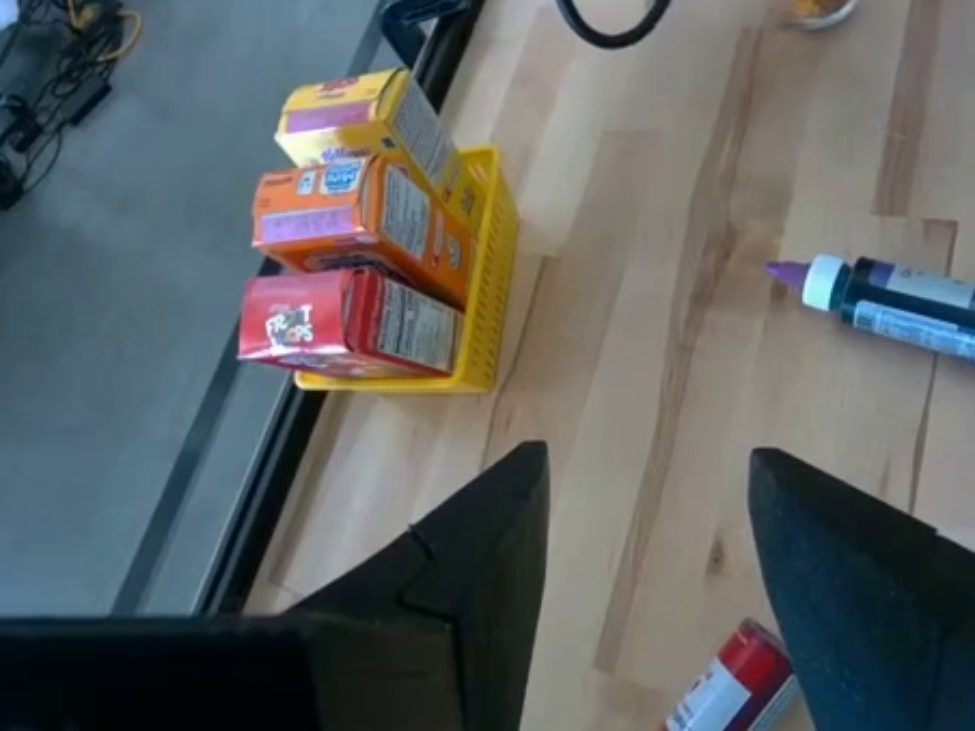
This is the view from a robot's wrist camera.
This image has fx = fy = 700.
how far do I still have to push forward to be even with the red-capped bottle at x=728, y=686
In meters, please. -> 0.130
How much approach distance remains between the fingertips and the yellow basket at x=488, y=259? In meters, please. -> 0.304
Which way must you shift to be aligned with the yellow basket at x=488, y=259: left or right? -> left
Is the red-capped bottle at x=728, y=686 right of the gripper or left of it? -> right
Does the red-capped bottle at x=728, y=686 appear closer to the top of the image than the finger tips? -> no
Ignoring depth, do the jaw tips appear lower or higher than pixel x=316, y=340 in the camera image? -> lower
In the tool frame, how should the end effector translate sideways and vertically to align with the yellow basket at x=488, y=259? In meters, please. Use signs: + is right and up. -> -0.068, -0.033
